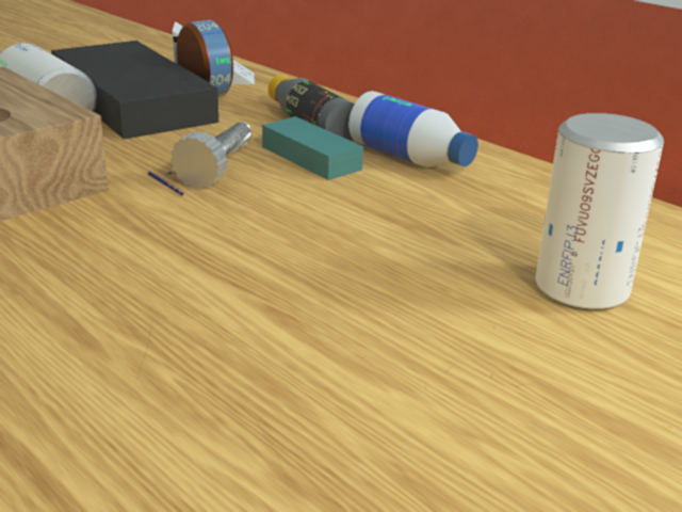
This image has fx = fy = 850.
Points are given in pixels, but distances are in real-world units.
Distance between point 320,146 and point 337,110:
6.9 cm
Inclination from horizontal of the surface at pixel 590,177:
90 degrees
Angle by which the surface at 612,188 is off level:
90 degrees
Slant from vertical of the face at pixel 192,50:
0 degrees
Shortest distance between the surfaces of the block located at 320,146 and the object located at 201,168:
2.2 cm
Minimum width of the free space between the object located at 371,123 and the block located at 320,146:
2.5 cm
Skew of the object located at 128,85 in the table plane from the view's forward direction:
34 degrees
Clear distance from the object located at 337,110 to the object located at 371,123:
0.7 cm
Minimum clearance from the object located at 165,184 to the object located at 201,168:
0.9 cm
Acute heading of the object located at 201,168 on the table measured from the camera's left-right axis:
68 degrees
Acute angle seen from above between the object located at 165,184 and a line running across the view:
50 degrees
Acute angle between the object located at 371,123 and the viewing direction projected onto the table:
47 degrees
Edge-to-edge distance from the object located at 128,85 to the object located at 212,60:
1.0 cm
